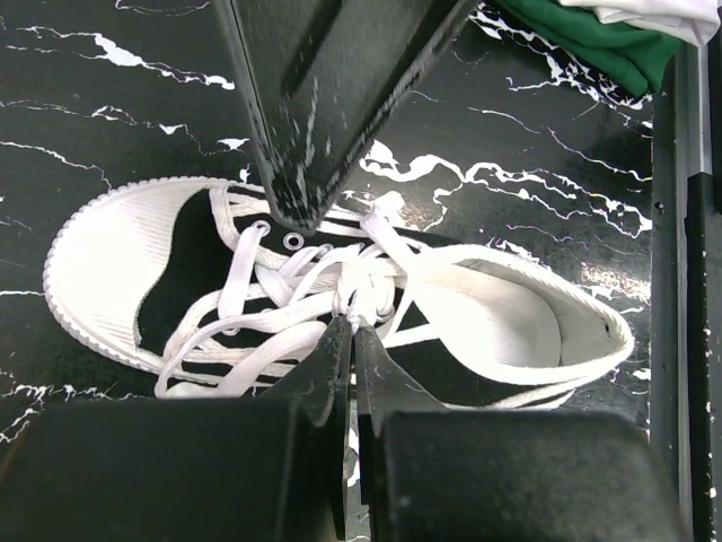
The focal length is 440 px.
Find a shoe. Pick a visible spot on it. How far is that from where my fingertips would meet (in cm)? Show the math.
Where the fingertips would meet: pixel (357, 332), depth ≈ 14.9 cm
Shoe: pixel (169, 265), depth ≈ 18.5 cm
Forward = object depth − fingertip depth = 18.5 − 14.9 = 3.6 cm
Right of the fingertips ≈ -7.9 cm
Down from the fingertips ≈ -2.3 cm
Distance = √(forward² + right² + down²) = √(3.6² + (-7.9)² + (-2.3)²) = 9.0 cm
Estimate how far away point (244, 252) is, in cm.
17.9
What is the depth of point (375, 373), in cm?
9.6
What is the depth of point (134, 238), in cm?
18.4
